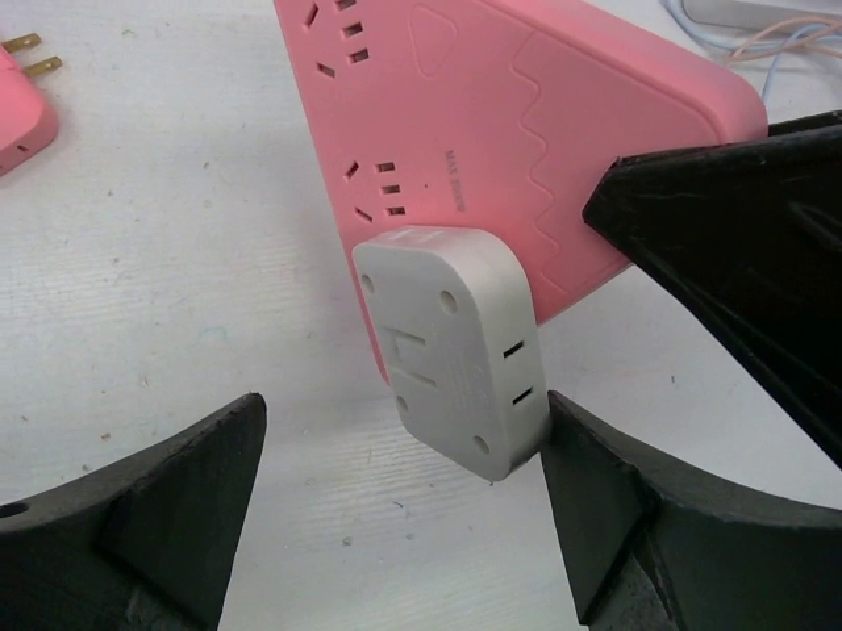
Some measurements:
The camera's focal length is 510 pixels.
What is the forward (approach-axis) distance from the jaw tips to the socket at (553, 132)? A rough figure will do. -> Roughly 2 cm.
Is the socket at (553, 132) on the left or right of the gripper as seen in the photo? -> Right.
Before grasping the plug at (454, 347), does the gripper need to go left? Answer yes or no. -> No
